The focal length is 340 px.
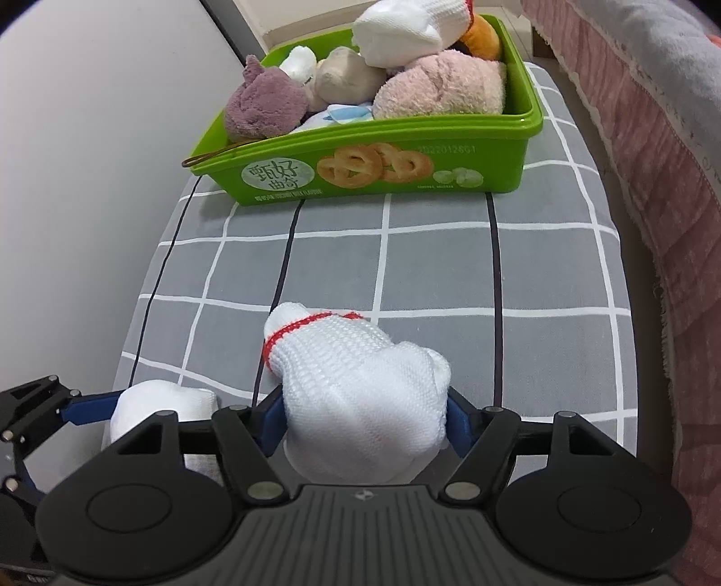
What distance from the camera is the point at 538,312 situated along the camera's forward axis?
0.17 metres

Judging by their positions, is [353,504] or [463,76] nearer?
[353,504]

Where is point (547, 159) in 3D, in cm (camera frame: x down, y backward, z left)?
(-11.0, -19.9, -13.3)

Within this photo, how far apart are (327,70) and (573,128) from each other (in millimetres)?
203

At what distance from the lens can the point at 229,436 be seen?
0.251 ft

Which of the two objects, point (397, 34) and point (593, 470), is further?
point (397, 34)

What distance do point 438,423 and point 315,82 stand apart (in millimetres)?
249

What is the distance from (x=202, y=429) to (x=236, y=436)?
1.6 cm

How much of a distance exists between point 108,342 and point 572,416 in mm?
482

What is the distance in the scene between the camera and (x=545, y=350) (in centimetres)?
15.7

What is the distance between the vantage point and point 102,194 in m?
0.32

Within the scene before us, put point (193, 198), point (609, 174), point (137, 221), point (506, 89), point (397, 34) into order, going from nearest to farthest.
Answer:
point (397, 34)
point (506, 89)
point (193, 198)
point (137, 221)
point (609, 174)

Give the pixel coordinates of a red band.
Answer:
[306,322]

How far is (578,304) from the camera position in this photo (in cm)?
15.9

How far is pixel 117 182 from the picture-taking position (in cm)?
33.8

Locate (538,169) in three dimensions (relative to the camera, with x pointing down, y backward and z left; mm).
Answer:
(-100, -198, -123)

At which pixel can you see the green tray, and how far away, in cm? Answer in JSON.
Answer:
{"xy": [406, 149], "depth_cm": 18.4}

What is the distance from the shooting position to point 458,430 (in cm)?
10.1

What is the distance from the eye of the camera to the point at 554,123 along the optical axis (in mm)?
210
